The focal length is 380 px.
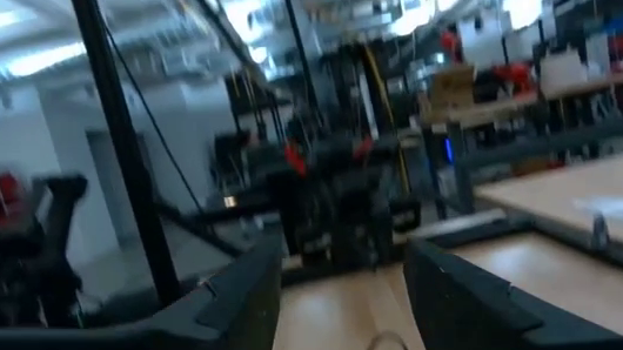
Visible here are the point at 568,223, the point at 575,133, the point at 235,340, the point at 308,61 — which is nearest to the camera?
the point at 235,340

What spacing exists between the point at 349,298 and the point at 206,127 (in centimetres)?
425.2

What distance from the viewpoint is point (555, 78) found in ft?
7.260

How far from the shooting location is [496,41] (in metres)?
4.378

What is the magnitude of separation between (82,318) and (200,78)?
13.616 ft

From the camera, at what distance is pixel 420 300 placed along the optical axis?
0.093 metres

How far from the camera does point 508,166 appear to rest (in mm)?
2238

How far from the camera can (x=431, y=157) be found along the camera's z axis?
2735 mm

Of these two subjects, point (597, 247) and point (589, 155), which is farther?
point (589, 155)

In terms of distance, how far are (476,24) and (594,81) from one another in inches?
101.14

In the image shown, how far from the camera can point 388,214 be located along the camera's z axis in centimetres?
56.3

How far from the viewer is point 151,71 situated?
440.7 cm

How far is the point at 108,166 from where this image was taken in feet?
16.081

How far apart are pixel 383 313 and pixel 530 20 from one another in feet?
15.703

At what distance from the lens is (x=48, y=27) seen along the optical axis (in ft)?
11.741

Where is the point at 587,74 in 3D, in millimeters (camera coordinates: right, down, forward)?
(1567, -571, 2191)

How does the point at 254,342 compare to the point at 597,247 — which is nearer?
the point at 254,342

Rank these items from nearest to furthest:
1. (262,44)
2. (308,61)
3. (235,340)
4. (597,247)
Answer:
1. (235,340)
2. (597,247)
3. (308,61)
4. (262,44)

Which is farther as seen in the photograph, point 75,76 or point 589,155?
point 75,76

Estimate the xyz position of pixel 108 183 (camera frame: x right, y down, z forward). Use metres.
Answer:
(-2.557, 0.112, 4.770)

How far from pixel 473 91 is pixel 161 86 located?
3.488 m

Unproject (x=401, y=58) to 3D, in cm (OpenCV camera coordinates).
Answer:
(102.8, -133.6, 442.6)

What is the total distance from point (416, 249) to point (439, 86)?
2504mm
